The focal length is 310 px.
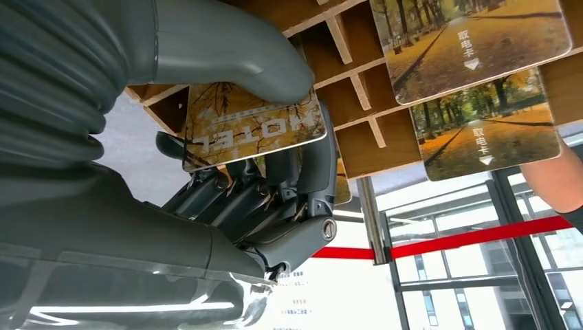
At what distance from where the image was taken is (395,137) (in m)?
0.171

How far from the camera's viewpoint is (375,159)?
17.7 centimetres
